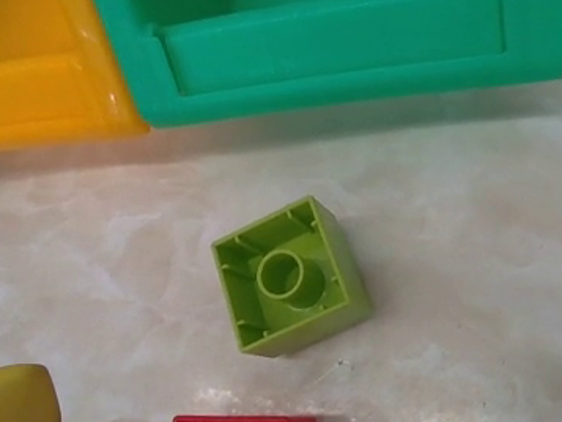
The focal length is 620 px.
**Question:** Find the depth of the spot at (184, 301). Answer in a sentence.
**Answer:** I'd say 20.1 cm.

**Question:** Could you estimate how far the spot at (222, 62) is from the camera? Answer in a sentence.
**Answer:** The depth is 16.9 cm.

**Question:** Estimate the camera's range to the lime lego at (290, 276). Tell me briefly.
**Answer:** Approximately 17.5 cm.

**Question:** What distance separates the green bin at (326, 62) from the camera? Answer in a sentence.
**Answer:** That's 16.1 cm.

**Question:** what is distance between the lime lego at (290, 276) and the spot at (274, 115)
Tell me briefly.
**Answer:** Roughly 6.0 cm in a straight line.

